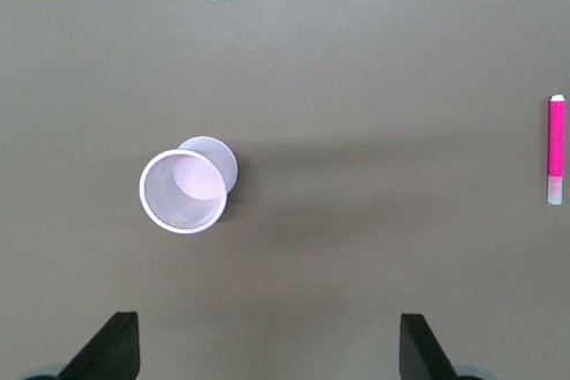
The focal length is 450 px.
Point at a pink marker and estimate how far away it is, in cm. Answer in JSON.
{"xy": [555, 145], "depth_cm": 51.9}
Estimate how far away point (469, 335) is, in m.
0.591
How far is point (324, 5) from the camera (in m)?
0.502
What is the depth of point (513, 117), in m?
0.522
